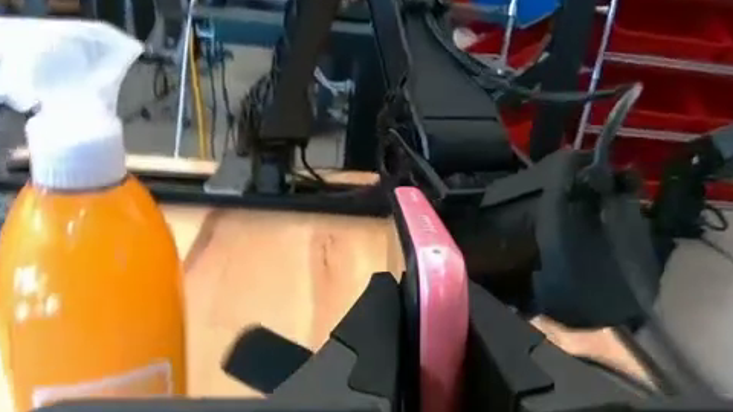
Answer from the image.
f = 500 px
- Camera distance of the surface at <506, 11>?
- 221.2 cm
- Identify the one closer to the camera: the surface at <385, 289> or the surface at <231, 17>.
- The surface at <385, 289>
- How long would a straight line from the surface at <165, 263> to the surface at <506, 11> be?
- 229.9 cm
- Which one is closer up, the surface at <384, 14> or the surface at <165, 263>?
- The surface at <165, 263>
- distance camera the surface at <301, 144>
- 63.9 cm
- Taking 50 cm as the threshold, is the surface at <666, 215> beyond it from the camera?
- Yes
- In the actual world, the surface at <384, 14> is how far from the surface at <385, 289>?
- 29.0 cm
